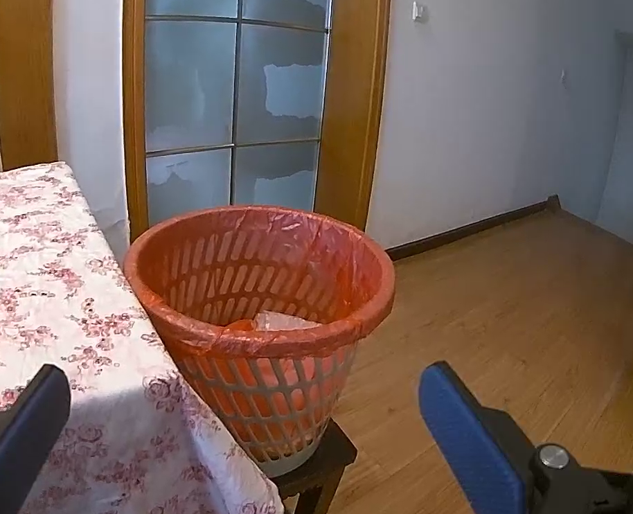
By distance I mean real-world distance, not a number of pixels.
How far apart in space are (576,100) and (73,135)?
3.92 meters

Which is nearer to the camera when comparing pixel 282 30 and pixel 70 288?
pixel 70 288

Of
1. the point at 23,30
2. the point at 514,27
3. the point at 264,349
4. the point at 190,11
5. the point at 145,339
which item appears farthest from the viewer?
the point at 514,27

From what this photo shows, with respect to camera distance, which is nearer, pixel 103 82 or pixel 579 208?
pixel 103 82

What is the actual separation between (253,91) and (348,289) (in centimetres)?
133.9

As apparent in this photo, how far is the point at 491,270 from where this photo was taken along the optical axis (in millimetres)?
2238

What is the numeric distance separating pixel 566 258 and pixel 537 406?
164.5 centimetres

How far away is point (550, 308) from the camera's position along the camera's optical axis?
1939mm

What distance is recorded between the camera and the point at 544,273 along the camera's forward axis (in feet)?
7.53

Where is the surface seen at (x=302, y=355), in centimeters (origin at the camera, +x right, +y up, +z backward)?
(-1.0, -7.8, -33.2)

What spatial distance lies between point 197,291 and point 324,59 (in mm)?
1542

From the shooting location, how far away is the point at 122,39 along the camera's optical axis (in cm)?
96.1

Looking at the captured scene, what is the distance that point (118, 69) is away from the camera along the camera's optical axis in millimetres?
994

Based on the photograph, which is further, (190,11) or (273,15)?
(273,15)

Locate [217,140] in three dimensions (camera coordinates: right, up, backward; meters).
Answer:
(-0.386, 0.463, -1.613)

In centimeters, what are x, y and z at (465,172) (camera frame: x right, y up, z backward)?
(86.8, 47.8, -232.2)

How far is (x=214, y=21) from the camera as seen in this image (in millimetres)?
1382

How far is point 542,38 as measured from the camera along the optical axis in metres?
2.42

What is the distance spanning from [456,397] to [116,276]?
333mm

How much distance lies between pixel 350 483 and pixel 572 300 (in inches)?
67.80

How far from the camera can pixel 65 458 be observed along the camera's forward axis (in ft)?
0.74

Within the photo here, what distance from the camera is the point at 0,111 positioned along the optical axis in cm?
81.8

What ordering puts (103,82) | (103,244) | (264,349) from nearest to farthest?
(264,349)
(103,244)
(103,82)
